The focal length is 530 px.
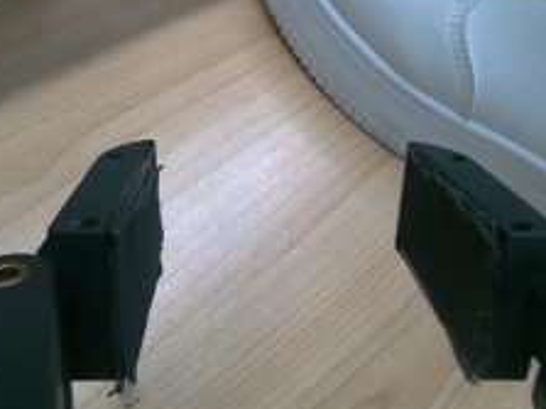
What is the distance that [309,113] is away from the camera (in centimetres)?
21.4

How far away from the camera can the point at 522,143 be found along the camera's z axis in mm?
195

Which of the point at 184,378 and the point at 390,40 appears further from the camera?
the point at 390,40

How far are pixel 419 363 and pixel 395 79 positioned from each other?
100mm

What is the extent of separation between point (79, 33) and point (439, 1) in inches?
5.24

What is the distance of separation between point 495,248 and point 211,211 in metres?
0.116

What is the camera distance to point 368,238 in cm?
19.4

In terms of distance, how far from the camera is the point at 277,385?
0.529 feet

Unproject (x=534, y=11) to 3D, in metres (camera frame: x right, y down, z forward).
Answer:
(0.088, -0.065, 0.180)

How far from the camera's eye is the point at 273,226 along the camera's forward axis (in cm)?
18.6

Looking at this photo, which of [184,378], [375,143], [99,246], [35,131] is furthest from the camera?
[375,143]

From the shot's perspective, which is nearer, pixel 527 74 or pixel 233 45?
pixel 527 74

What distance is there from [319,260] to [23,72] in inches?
4.93

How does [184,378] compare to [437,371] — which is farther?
[437,371]

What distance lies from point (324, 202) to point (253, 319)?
0.053 m

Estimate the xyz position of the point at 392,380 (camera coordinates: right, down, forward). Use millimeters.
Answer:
(38, 56, 173)

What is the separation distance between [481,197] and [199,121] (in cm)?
12.9

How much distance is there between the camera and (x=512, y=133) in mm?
194

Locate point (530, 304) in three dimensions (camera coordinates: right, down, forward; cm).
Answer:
(3.8, 1.5, 8.1)

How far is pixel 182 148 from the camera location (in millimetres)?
190

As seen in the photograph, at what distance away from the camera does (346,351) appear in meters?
0.173

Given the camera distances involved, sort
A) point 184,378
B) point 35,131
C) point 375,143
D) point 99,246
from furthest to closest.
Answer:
point 375,143 → point 35,131 → point 184,378 → point 99,246

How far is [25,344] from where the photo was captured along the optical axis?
0.061 meters
